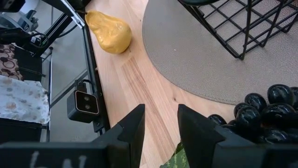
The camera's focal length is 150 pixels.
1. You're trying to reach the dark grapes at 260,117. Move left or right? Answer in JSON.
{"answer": "right"}
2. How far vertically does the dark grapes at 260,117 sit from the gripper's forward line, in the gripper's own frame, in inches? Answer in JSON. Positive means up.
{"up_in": -0.4}
